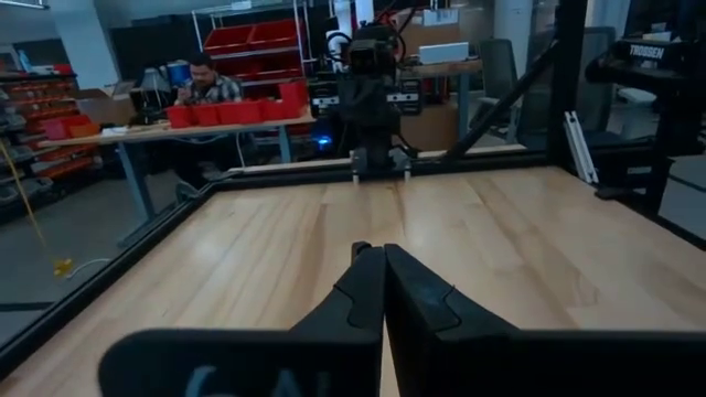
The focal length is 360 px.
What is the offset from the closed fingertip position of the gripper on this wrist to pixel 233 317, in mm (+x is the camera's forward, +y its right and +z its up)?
(265, -139, -102)

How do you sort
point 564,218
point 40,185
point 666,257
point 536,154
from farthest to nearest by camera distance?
1. point 40,185
2. point 536,154
3. point 564,218
4. point 666,257

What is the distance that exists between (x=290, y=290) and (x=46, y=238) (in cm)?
339.4

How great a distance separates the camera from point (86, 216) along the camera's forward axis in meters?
3.221

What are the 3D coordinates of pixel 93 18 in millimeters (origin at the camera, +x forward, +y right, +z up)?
(4052, -3014, 2110)

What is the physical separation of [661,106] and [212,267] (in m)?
0.881

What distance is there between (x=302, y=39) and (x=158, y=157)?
187.2 centimetres

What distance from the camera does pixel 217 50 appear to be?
359.6 centimetres

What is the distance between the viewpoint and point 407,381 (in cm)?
8.1

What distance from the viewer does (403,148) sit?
2.627ft

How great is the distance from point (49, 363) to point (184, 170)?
3.289m

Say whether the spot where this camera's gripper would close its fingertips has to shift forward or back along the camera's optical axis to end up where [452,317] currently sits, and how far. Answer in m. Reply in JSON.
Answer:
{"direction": "back", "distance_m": 0.046}

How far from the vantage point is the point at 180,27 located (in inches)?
156.06

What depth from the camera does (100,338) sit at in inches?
14.29

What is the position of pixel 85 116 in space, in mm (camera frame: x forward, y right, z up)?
(2528, -1935, 613)

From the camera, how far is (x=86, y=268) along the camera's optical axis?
2289 millimetres

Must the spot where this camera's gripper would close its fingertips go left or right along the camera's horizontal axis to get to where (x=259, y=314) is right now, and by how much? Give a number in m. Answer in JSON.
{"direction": "left", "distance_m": 0.111}

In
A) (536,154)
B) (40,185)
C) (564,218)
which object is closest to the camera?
(564,218)

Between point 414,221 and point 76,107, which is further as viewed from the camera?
point 76,107

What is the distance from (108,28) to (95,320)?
5006mm

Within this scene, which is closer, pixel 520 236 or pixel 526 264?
pixel 526 264

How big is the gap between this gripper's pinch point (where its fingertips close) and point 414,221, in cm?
45.0

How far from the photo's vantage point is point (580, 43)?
63.0cm

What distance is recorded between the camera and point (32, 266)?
2411mm

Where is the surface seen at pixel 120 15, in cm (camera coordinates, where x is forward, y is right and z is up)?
(404.4, -269.2, 213.1)

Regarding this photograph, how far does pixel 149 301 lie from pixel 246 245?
0.149 m

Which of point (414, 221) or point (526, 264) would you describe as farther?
point (414, 221)
